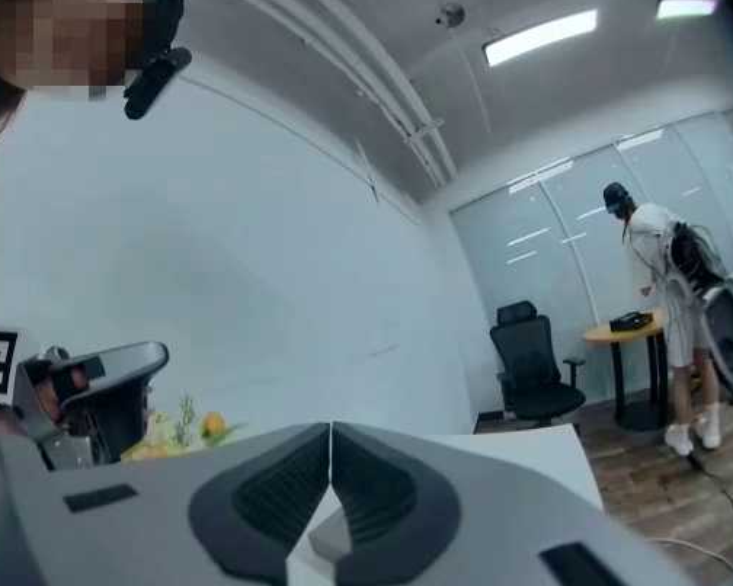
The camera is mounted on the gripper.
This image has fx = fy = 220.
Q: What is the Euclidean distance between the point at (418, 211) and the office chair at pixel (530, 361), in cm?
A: 183 cm
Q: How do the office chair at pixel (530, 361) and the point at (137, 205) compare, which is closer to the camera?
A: The point at (137, 205)
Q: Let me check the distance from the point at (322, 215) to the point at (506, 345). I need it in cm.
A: 170 cm
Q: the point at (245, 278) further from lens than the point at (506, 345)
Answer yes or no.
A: No
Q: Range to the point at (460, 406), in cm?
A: 154 cm
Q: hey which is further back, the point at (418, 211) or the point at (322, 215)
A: The point at (418, 211)
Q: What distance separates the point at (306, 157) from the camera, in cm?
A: 92 cm
